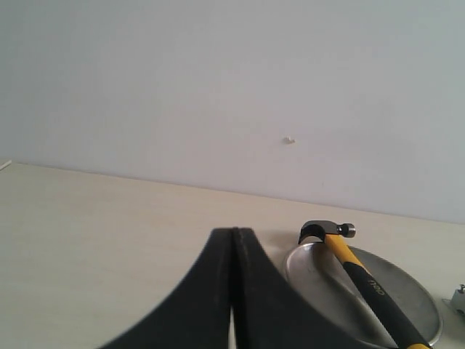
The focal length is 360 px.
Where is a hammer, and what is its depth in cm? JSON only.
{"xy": [401, 329], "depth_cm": 37.8}
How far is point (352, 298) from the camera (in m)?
0.470
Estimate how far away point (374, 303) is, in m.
0.417
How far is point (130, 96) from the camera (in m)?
0.635
